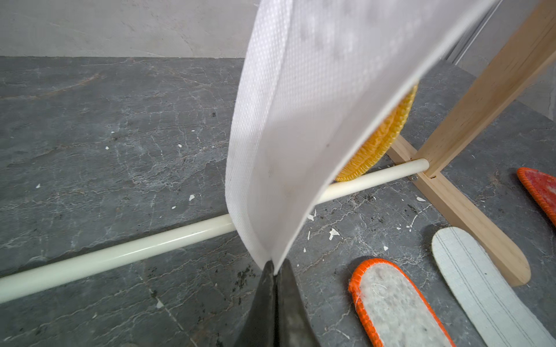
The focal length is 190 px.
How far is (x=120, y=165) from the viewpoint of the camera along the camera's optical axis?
19.6cm

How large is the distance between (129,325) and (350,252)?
162 millimetres

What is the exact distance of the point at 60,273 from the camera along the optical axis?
4.58 inches

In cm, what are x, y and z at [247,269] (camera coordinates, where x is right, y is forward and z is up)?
(-2.3, 14.8, -7.4)

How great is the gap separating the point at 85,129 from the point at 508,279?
433mm

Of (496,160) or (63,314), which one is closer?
(63,314)

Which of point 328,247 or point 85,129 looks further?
point 85,129

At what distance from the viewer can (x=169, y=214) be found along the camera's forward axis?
16.9cm

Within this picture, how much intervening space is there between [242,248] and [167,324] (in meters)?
0.06

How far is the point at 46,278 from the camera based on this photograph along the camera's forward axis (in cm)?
11.4

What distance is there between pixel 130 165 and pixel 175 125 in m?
0.07

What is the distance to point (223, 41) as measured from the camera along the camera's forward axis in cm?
37.7

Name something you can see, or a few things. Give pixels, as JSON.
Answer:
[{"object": "white insole", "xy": [316, 120]}]

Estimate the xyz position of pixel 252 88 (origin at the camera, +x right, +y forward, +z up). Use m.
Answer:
(-0.011, 0.087, 0.032)

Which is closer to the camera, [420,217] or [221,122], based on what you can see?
[420,217]

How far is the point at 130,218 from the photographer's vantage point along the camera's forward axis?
163mm

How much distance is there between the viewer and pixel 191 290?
0.14 metres

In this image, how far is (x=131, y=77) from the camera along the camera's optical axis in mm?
297
